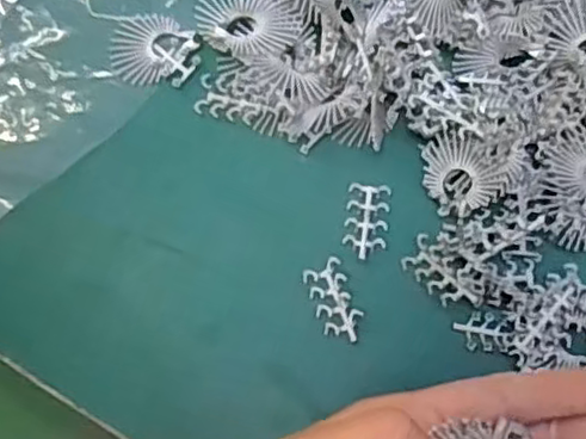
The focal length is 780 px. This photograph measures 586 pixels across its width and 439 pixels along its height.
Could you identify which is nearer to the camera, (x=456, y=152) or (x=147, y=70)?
(x=456, y=152)

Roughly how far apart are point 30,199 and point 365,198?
0.524 ft

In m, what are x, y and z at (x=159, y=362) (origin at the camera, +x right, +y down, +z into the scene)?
(-0.062, 0.067, 0.375)

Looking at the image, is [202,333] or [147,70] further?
[147,70]

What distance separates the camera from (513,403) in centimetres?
22.1

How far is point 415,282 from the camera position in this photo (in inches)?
14.45

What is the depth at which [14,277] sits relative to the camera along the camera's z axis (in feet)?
1.237

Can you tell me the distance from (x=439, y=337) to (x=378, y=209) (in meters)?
0.068

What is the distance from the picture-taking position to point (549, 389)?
8.75 inches

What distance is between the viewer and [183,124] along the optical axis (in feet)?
1.324

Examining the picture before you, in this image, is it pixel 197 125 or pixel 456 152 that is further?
pixel 197 125

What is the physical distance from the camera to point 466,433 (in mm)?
216

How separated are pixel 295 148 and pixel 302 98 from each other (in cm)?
2.5

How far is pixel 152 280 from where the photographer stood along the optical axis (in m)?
0.382

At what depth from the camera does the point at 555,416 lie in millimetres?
221

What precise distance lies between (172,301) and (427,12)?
0.189 metres

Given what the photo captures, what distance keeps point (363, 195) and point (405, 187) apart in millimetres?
21

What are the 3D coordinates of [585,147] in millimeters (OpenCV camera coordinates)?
(140, -35, 362)

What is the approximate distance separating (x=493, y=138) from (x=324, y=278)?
103 millimetres

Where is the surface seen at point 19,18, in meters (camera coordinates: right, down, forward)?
(-0.143, -0.106, 0.427)

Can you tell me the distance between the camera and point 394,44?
374mm
